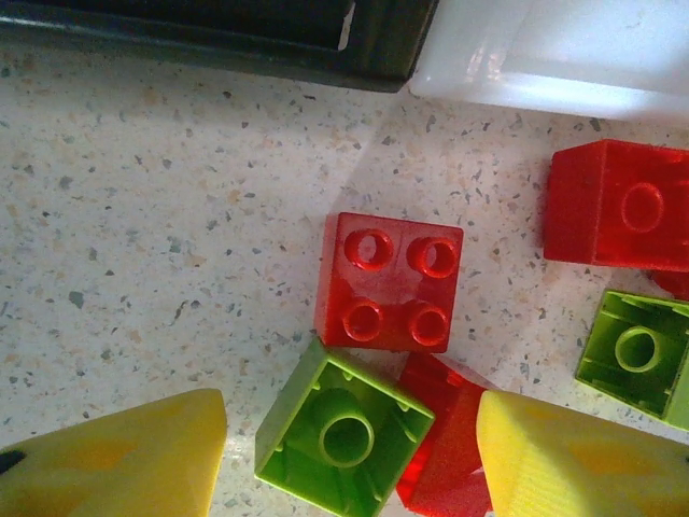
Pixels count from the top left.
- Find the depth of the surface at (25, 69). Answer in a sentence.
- The z-distance from the camera to the surface at (25, 69) is 0.098 meters.
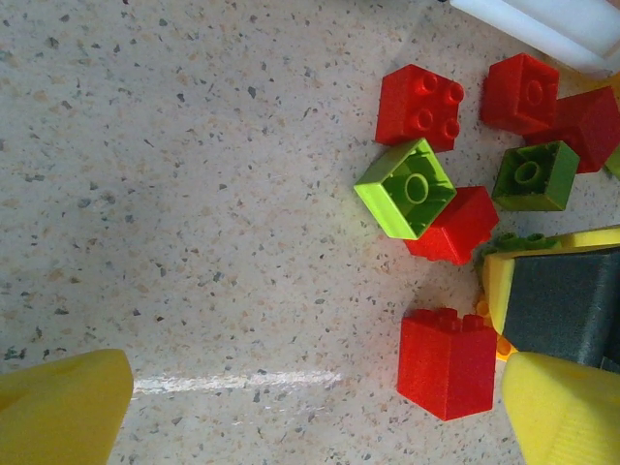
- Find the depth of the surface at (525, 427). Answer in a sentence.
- The z-distance from the camera to the surface at (525, 427) is 0.084 meters.
